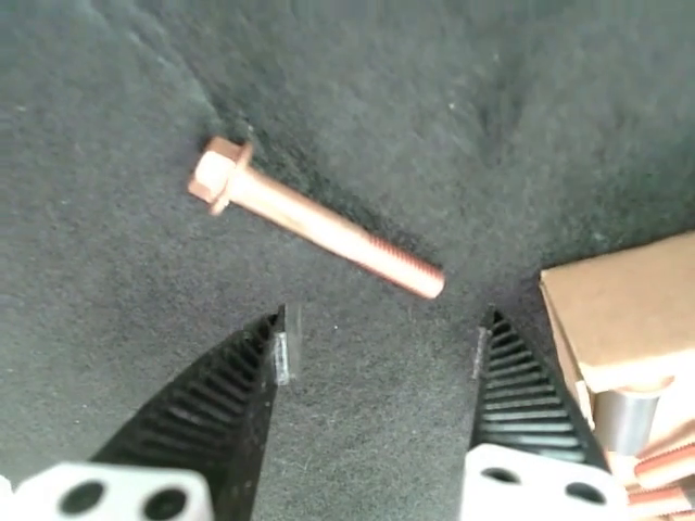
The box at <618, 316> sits 12 cm from the camera.
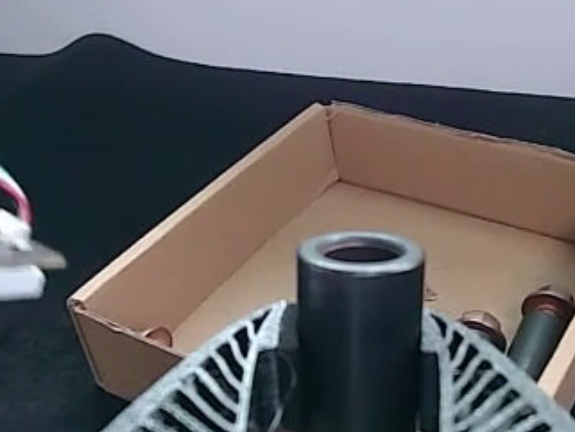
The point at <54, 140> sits 45 cm from the camera.
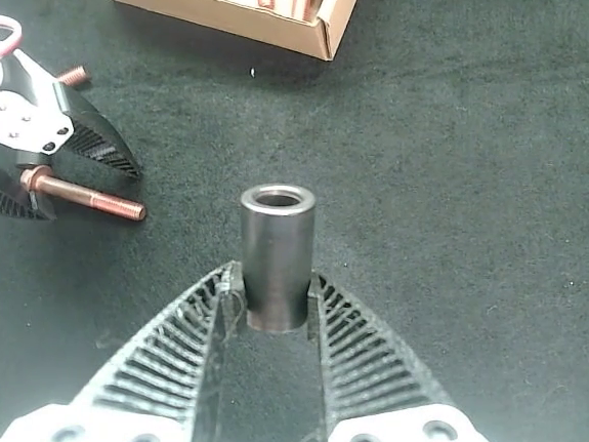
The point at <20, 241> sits 29 cm from the camera.
